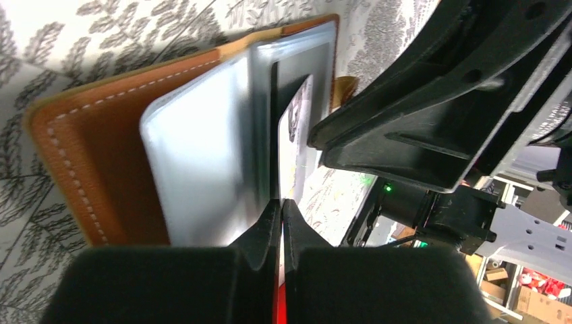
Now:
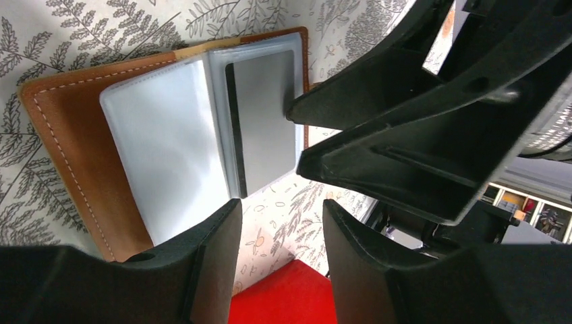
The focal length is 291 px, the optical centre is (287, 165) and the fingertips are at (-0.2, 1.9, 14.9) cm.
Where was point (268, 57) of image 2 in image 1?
[309, 51]
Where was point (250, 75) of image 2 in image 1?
[292, 75]
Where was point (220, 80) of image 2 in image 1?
[264, 83]
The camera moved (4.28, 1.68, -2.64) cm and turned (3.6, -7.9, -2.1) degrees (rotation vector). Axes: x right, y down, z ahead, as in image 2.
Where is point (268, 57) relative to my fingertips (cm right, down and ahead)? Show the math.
Match in image 1: (309, 51)
Lens distortion: small
With the camera's turn undone = (309, 51) rotated by (-3.6, 7.9, 2.1) degrees = (353, 71)
Disparity in x = 353 - 268 = 85 px
Pixels from centre = 353 - 287 = 66 px
Depth = (focal length * move right - pixels from centre * move ahead) / disparity = (291 * 4.28 - 66 * (-2.64)) / 85 = (1245.48 - (-174.24)) / 85 = 1419.72 / 85 = 16.7 cm
Right of the camera = (x - centre x) * depth / focal length = (268 - 287) * 16.7 / 291 = -1.1 cm
Down from the camera = (y - centre y) * depth / focal length = (57 - 165) * 16.7 / 291 = -6.2 cm
Offset = (right, down, depth) - fingertips = (-1.1, -6.2, 16.7) - (-0.2, 1.9, 14.9) = (-0.9, -8.1, 1.8) cm
Would the fingertips close on that exact spot? no
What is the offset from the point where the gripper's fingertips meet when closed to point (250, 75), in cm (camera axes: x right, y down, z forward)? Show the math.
Match in image 1: (292, 75)
Lens distortion: small
With the camera's turn undone = (292, 75) rotated by (-3.6, 7.9, 2.1) degrees = (335, 95)
Disparity in x = 335 - 250 = 85 px
Pixels from centre = 335 - 287 = 48 px
Depth = (focal length * move right - pixels from centre * move ahead) / disparity = (291 * 4.28 - 48 * (-2.64)) / 85 = (1245.48 - (-126.72)) / 85 = 1372.2 / 85 = 16.1 cm
Right of the camera = (x - centre x) * depth / focal length = (250 - 287) * 16.1 / 291 = -2.0 cm
Down from the camera = (y - centre y) * depth / focal length = (75 - 165) * 16.1 / 291 = -5.0 cm
Offset = (right, down, depth) - fingertips = (-2.0, -5.0, 16.1) - (-0.2, 1.9, 14.9) = (-1.8, -6.9, 1.2) cm
Would the fingertips close on that exact spot? no
